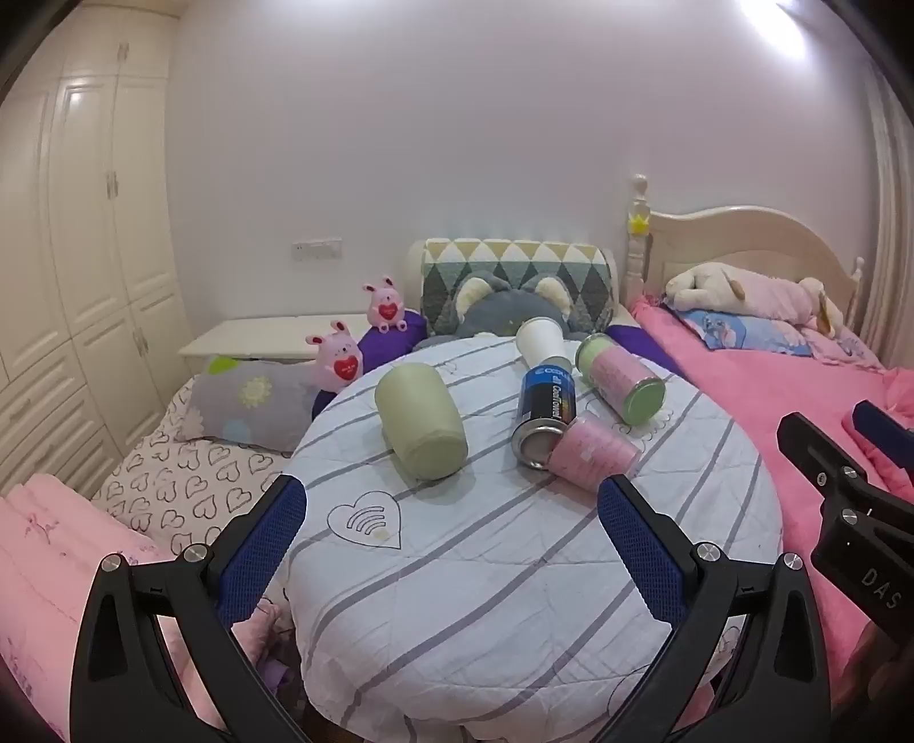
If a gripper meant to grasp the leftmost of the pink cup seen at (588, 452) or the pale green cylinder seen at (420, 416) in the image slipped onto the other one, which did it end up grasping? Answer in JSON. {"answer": "the pink cup"}
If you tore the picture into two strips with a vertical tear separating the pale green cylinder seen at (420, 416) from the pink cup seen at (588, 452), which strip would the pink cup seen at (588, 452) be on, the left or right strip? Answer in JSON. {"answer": "right"}
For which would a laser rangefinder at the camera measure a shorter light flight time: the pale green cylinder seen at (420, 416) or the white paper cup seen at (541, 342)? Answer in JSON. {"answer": "the pale green cylinder"}
